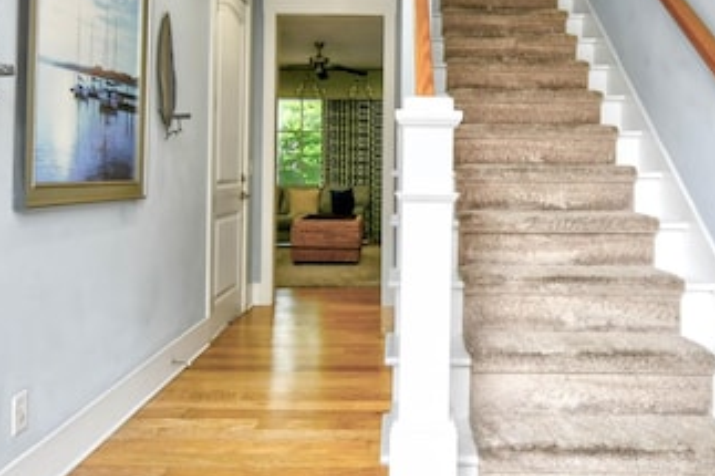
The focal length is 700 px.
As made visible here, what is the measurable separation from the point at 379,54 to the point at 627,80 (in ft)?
21.3

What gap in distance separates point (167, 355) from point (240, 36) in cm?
238

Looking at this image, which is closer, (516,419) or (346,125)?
(516,419)

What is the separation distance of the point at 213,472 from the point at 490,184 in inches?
56.2

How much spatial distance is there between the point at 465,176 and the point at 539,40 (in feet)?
4.05

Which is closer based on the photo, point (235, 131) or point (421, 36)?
point (421, 36)

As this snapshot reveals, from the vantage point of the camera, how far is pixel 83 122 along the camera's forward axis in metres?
2.62

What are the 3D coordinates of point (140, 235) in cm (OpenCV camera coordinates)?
(-95, -3, 330)

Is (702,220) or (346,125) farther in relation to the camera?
(346,125)

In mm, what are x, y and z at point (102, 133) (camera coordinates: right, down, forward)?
(-958, -411, 2786)

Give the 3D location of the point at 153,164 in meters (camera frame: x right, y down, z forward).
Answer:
(-0.95, -0.36, 3.44)

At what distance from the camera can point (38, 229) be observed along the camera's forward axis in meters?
2.40

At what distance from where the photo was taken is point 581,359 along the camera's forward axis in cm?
207

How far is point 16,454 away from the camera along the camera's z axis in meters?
2.35

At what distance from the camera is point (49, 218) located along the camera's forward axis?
247cm

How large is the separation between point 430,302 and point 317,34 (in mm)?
6781

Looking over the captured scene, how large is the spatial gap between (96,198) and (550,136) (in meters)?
1.81

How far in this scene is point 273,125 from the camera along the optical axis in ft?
18.1

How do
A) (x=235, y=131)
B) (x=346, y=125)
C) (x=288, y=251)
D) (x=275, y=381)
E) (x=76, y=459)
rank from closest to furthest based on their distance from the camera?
(x=76, y=459)
(x=275, y=381)
(x=235, y=131)
(x=288, y=251)
(x=346, y=125)

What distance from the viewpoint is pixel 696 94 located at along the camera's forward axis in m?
2.30

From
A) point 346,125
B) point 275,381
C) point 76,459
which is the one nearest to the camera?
point 76,459

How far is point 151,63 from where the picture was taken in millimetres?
3306

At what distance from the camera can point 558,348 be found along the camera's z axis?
211 cm
